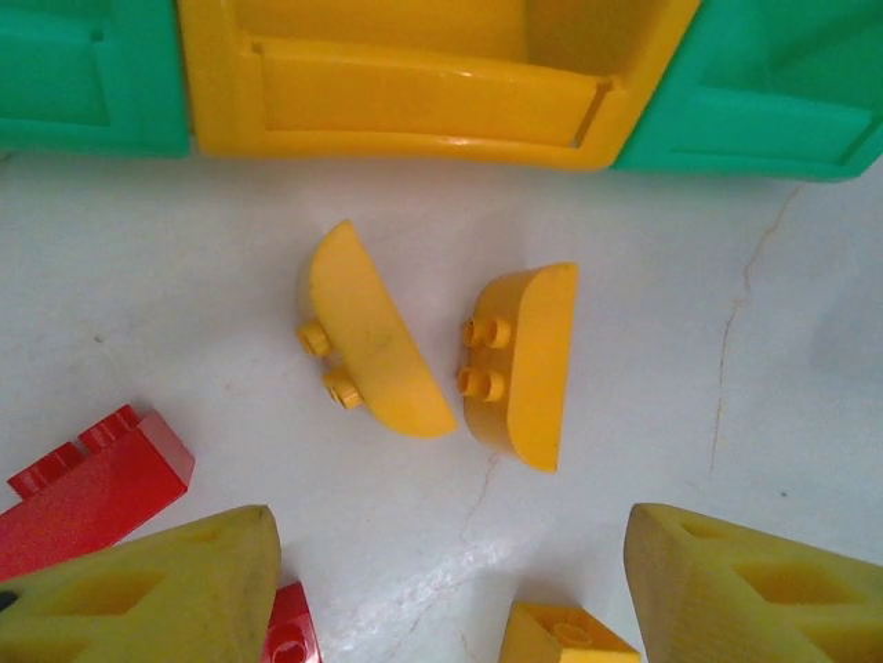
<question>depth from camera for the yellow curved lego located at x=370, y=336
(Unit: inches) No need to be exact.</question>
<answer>Close to 6 inches.</answer>
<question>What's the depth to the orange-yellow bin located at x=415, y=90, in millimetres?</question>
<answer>It's 133 millimetres away.</answer>
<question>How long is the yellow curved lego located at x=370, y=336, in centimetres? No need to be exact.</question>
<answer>It measures roughly 5 centimetres.</answer>
